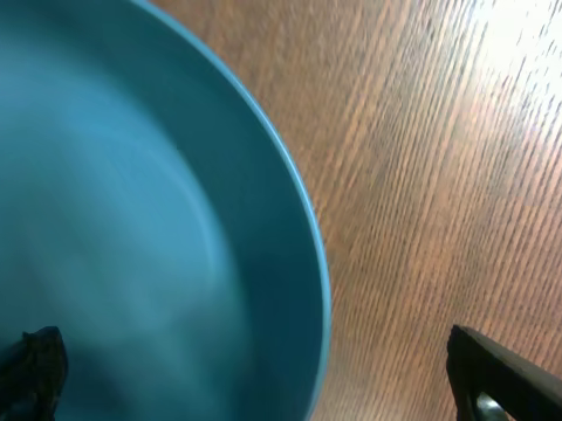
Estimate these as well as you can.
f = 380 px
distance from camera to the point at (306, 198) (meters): 0.107
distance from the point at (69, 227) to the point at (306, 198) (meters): 0.113
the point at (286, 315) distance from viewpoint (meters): 0.134
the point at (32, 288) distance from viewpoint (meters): 0.165
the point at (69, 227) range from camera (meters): 0.159
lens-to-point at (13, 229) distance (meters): 0.160
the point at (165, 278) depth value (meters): 0.163
